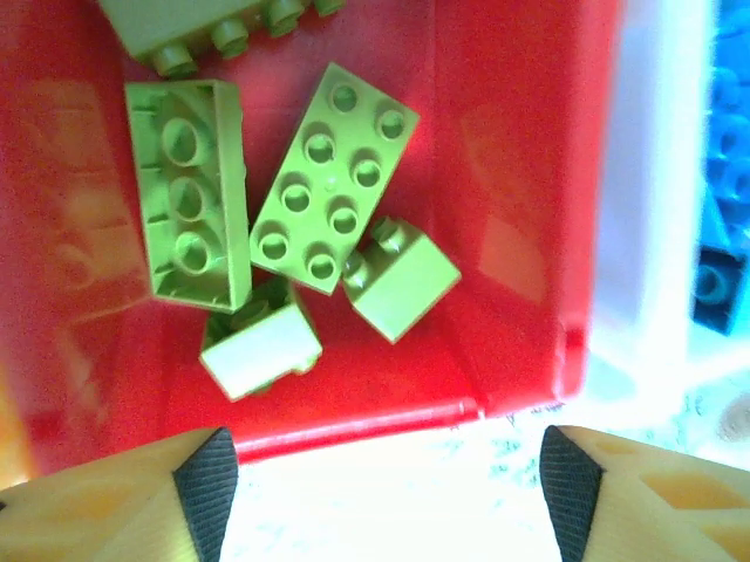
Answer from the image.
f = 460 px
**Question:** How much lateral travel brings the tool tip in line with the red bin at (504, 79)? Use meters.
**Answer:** 0.029 metres to the right

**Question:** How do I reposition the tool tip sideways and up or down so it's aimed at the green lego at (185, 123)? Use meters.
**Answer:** 0.054 metres to the left, 0.057 metres up

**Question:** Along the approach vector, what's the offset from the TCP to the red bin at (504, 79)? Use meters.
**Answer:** 0.054 metres

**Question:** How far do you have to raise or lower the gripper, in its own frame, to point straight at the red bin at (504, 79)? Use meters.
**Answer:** 0.068 metres up

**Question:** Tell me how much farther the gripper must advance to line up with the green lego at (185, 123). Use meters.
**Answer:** 0.060 metres

